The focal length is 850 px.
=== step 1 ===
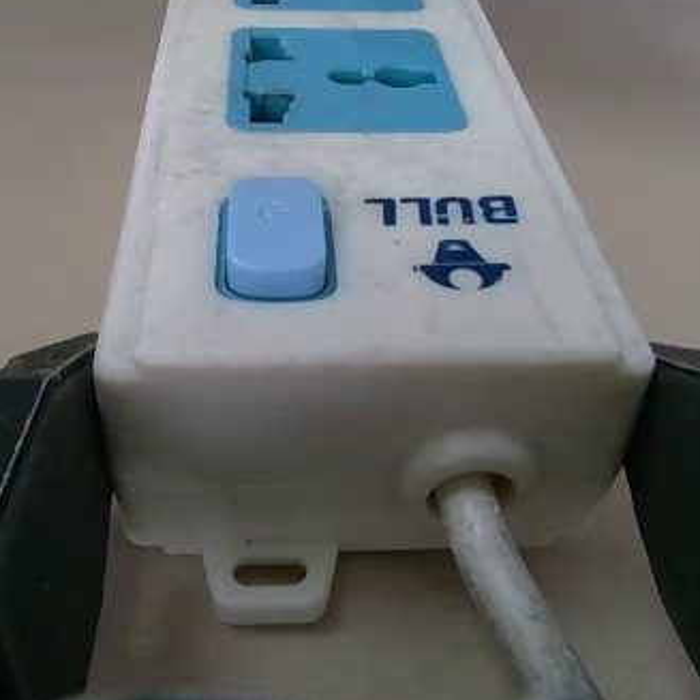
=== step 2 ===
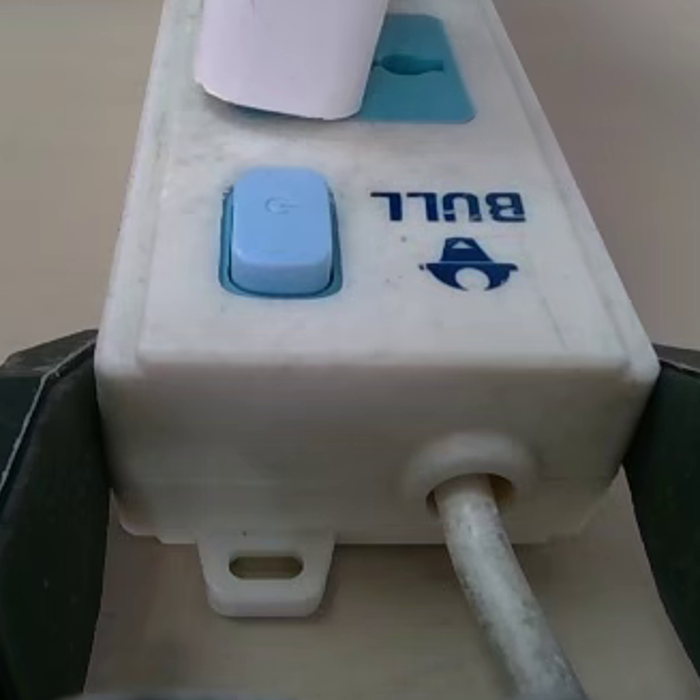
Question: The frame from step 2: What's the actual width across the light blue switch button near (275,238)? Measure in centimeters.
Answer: 1.0

